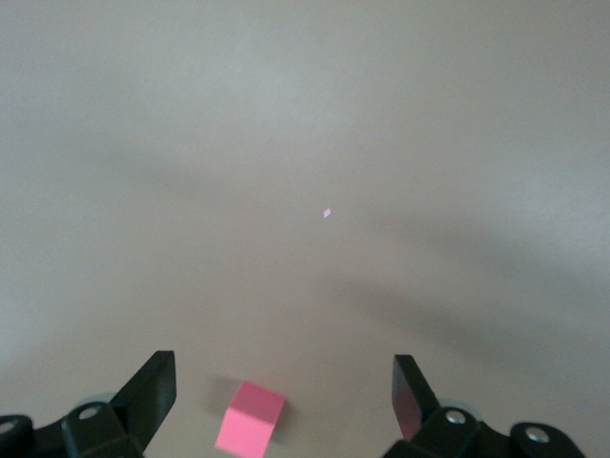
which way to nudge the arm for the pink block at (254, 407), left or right The side of the gripper that the pink block at (254, 407) is on is the left.
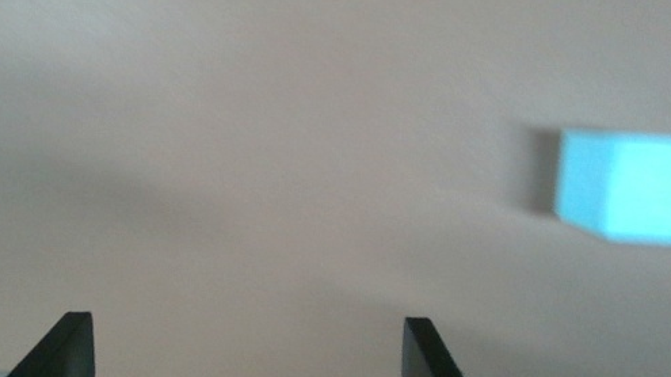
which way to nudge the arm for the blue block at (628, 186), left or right The side of the gripper that the blue block at (628, 186) is on is the right.
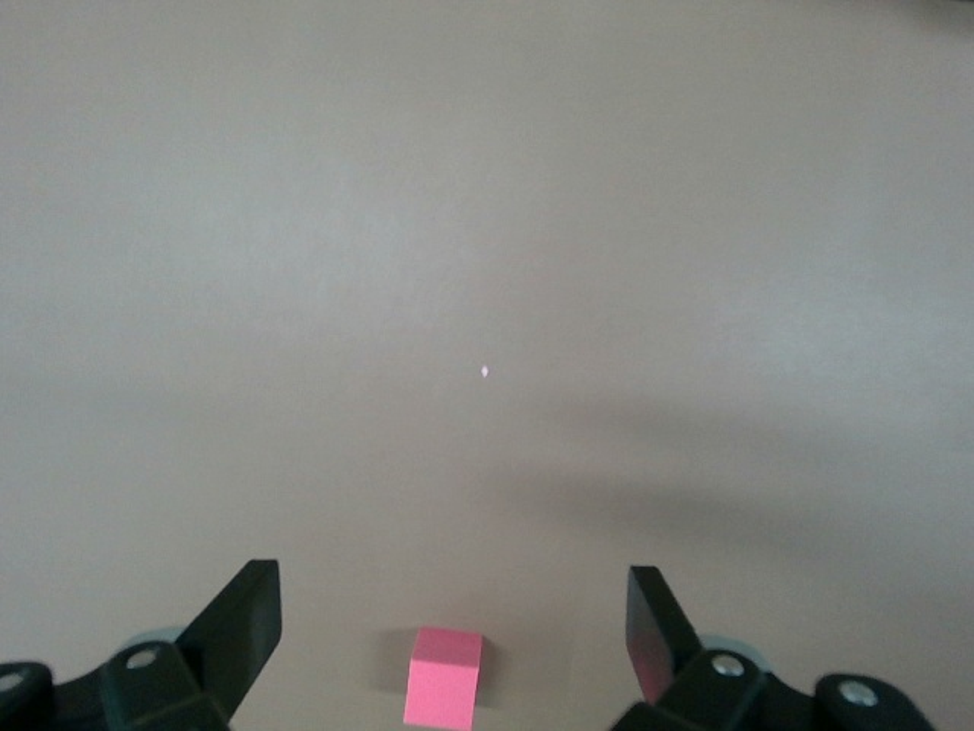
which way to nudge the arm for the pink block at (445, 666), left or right The side of the gripper that the pink block at (445, 666) is on is the left.
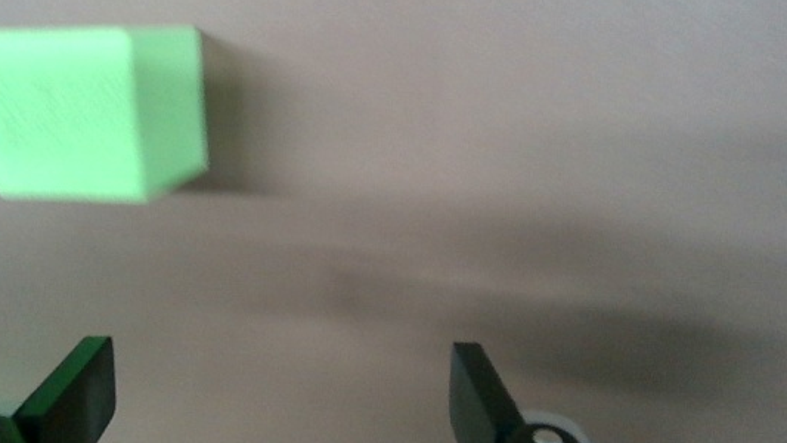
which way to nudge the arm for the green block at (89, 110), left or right The side of the gripper that the green block at (89, 110) is on is the left.
